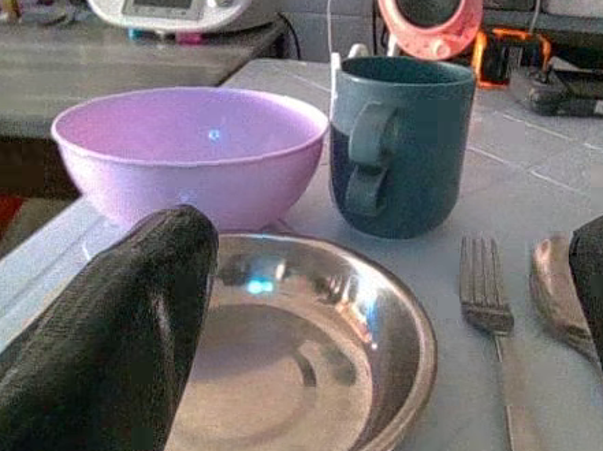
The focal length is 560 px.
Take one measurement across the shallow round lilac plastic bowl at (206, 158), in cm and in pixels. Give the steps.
Real span ≈ 12.0 cm
Endpoints: (61, 156), (318, 160)
Span in pixels = √((318 − 61)² + (160 − 156)²) = 257 px
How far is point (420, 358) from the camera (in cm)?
19.2
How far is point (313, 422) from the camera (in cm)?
19.4
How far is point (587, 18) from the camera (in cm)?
70.4
